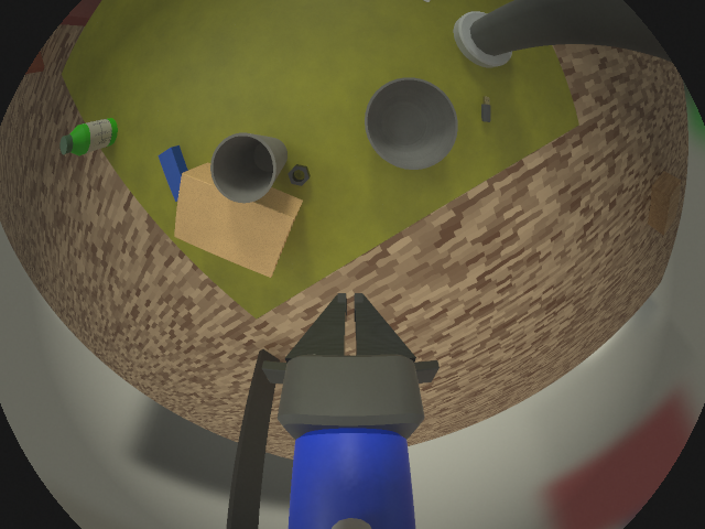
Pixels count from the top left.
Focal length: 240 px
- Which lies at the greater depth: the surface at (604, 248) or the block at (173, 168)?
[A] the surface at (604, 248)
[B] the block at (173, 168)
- A
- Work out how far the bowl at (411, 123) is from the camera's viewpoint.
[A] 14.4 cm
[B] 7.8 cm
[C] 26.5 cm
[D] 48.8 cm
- C
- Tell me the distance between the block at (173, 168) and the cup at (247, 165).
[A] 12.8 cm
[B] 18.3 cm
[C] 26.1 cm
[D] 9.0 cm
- A
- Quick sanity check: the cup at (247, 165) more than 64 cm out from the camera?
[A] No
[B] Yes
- A
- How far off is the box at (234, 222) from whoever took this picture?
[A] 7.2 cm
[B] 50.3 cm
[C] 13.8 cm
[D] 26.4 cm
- D
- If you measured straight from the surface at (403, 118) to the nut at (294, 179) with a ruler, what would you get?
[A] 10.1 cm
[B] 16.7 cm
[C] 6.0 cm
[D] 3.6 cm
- B
